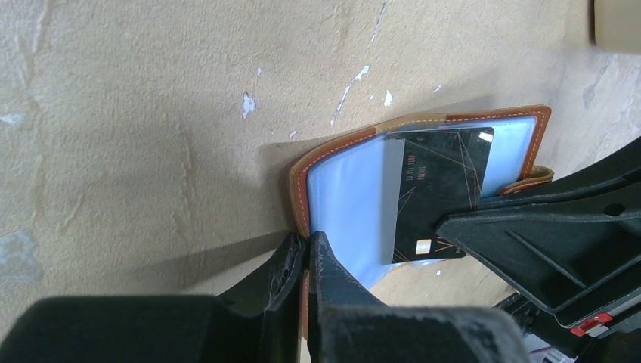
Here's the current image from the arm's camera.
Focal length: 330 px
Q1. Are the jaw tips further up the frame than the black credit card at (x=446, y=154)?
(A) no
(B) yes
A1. A

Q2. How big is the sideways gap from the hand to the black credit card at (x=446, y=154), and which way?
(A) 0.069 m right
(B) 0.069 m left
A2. A

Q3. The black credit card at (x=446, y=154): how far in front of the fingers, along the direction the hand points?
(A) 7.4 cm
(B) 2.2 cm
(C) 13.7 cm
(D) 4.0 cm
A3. D

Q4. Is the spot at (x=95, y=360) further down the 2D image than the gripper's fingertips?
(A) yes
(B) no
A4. A

